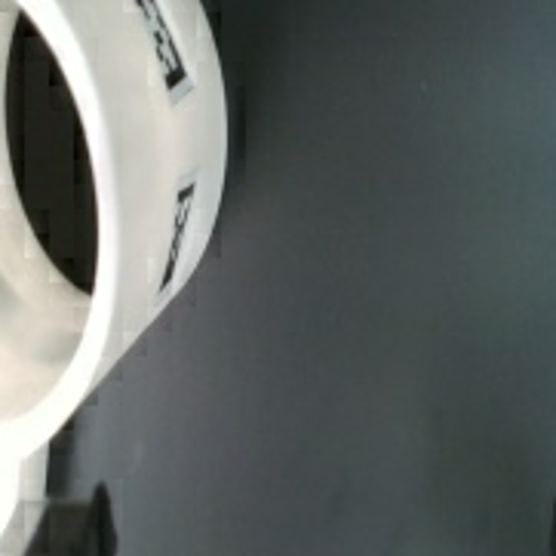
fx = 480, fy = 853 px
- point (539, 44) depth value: 7.7 in
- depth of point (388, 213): 8.0 in
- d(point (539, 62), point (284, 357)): 5.0 in
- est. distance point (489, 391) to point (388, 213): 2.6 in
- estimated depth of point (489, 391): 8.5 in
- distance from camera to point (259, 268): 8.1 in
